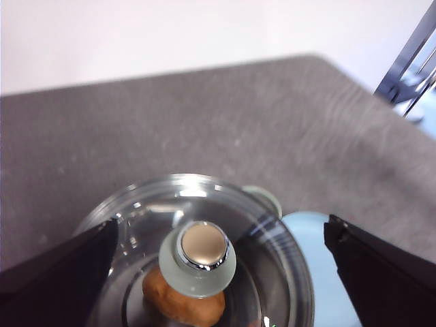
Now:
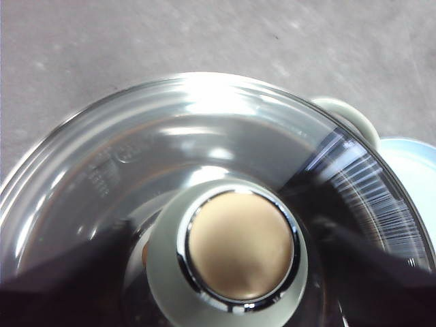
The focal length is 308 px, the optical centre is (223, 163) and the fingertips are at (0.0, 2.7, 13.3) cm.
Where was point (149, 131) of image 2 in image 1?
[147, 208]
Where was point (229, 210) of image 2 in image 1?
[197, 231]
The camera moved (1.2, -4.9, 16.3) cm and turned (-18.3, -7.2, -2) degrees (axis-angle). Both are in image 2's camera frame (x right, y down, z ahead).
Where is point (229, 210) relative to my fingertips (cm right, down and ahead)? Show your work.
Match in image 1: (197, 231)
Lens distortion: small
With the camera's turn undone = (197, 231) rotated by (18.3, 7.2, 2) degrees = (236, 131)
Parallax in y = 131 − 210 = -79 px
Pixels from centre = 131 − 163 = -32 px
Depth = (focal length × move down − pixels from centre × move ahead) / parallax = (308 × (-4.9) − (-32) × 16.3) / (-79) = (-1509.2 − (-521.6)) / (-79) = -987.6 / (-79) = 12.5 cm
Right of the camera = (x − centre x) × depth / focal length = (229 − 223) × 12.5 / 308 = 0.2 cm
Down from the camera = (y − centre y) × depth / focal length = (210 − 163) × 12.5 / 308 = 1.9 cm
From the fingertips = (right, down, depth) − fingertips = (0.2, 1.9, 12.5) − (0.0, 2.7, 13.3) = (0.2, -0.8, -0.8) cm
Between the fingers? maybe
